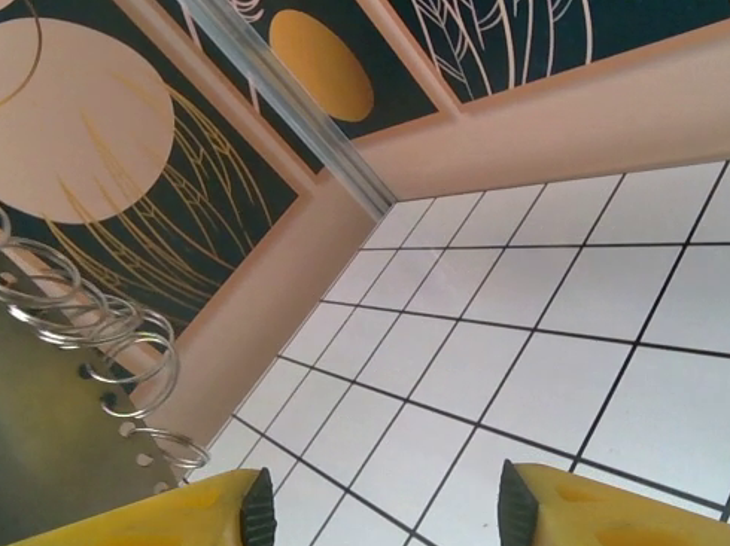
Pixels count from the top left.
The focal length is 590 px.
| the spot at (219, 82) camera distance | 33.1 inches |
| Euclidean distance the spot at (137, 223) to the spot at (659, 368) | 25.6 inches |
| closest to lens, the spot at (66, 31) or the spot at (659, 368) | The spot at (659, 368) |
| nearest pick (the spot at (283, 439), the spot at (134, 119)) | The spot at (283, 439) |
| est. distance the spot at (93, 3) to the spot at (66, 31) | 2.0 inches |
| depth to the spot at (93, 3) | 29.6 inches |
